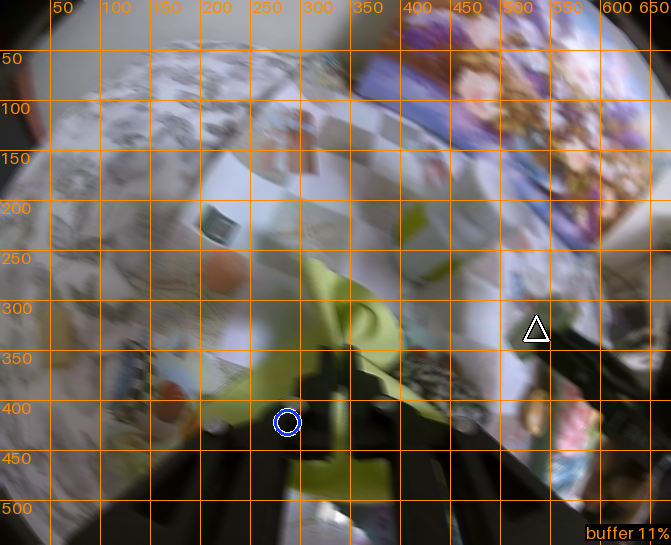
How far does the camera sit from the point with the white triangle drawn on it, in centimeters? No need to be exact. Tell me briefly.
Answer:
It's about 12cm away.
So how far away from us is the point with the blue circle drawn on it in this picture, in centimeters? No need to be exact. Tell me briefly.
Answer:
It's about 7cm away.
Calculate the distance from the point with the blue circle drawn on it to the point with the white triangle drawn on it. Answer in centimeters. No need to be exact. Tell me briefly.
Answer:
14cm or so.
